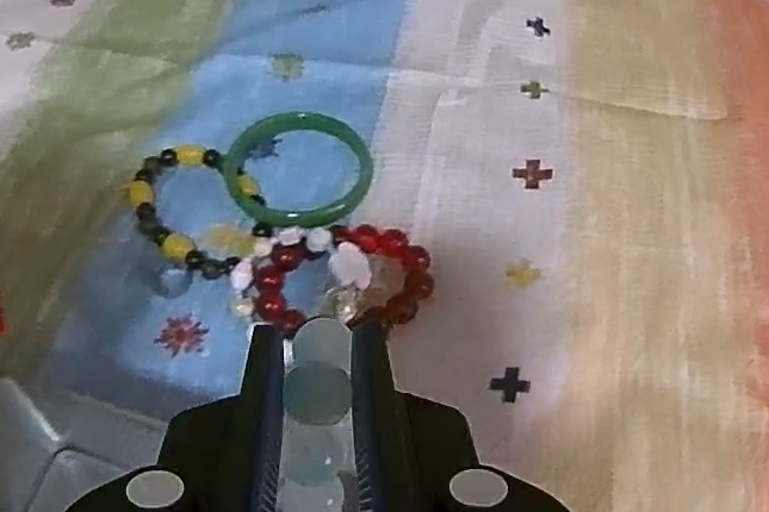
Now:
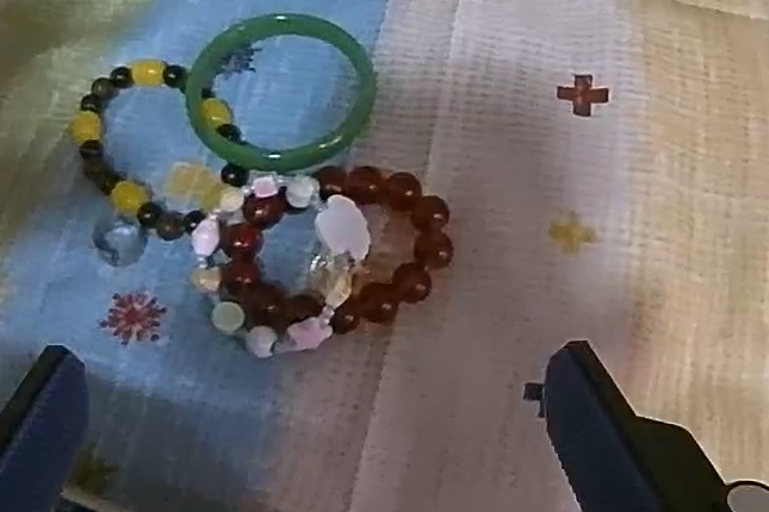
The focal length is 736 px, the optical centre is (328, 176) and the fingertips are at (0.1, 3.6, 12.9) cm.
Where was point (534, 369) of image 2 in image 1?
[496, 369]
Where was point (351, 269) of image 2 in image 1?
[355, 297]
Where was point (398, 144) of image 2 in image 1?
[390, 210]
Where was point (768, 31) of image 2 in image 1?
[683, 123]
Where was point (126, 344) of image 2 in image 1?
[176, 355]
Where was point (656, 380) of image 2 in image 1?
[589, 383]
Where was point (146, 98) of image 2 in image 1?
[188, 174]
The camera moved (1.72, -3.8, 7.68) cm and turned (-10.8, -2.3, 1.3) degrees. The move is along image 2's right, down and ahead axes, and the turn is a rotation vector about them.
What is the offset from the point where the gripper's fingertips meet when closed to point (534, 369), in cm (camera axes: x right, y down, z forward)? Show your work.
Same point in image 1: (496, 369)
Lens distortion: small
Without the rotation = (496, 369) rotated by (10.8, 2.3, -1.3) degrees = (525, 223)
Parallax in y = 223 - 369 = -146 px
Pixels from centre = 223 - 176 = 47 px
Depth = (focal length * move down - pixels from centre * move ahead) / parallax = (736 * (-3.8) - 47 * 7.68) / (-146) = (-2796.8 - 360.96) / (-146) = -3157.76 / (-146) = 21.6 cm
Right of the camera ~ 6.4 cm
Down from the camera ~ 6.0 cm
From the fingertips = (right, down, depth) - fingertips = (6.4, 6.0, 21.6) - (0.1, 3.6, 12.9) = (6.3, 2.4, 8.7) cm
If I closed now, would that point be between the fingertips? no
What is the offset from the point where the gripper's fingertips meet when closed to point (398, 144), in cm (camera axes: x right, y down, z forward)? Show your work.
Same point in image 1: (390, 210)
Lens distortion: small
Without the rotation = (390, 210) rotated by (10.8, 2.3, -1.3) degrees = (420, 69)
Parallax in y = 69 - 144 = -75 px
Pixels from centre = 69 - 176 = -107 px
Depth = (focal length * move down - pixels from centre * move ahead) / parallax = (736 * (-3.8) - (-107) * 7.68) / (-75) = (-2796.8 - (-821.76)) / (-75) = -1975.04 / (-75) = 26.3 cm
Right of the camera = (x - centre x) * depth / focal length = (398 - 328) * 26.3 / 736 = 2.5 cm
Down from the camera = (y - centre y) * depth / focal length = (144 - 176) * 26.3 / 736 = -1.1 cm
From the fingertips = (right, down, depth) - fingertips = (2.5, -1.1, 26.3) - (0.1, 3.6, 12.9) = (2.4, -4.7, 13.4) cm
If I closed now, would that point be between the fingertips? no
